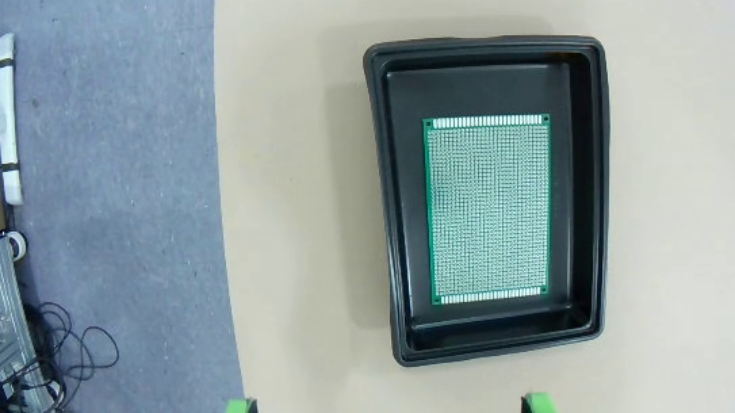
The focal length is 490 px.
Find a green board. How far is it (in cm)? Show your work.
Location: (487, 163)
Opposite edges: (486, 117), (494, 300)
Apparent size = sqrt((494 - 486)^2 + (300 - 117)^2) = 183 px
Actual size: about 11.9 cm
Distance from the camera = focal length * actual size / apparent size = 490 * 11.9 / 183 = 31.9 cm
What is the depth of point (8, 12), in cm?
94.7
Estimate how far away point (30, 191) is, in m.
1.117
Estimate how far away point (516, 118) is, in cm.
28.3
